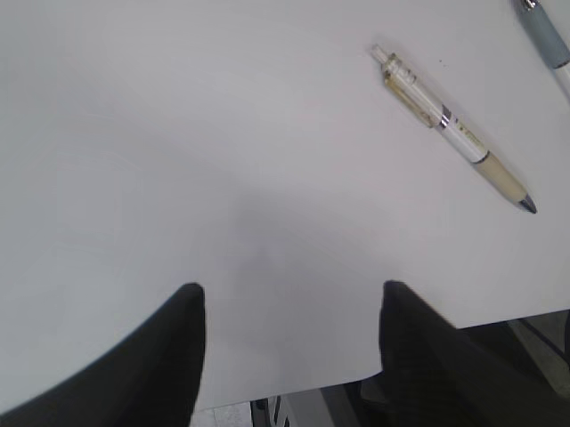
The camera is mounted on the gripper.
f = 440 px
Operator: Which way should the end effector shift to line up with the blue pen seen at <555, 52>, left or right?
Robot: right
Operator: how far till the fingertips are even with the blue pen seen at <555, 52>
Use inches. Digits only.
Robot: 7.1
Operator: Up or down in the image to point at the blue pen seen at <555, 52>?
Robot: up
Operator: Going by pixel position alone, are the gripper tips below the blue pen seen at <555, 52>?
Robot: yes
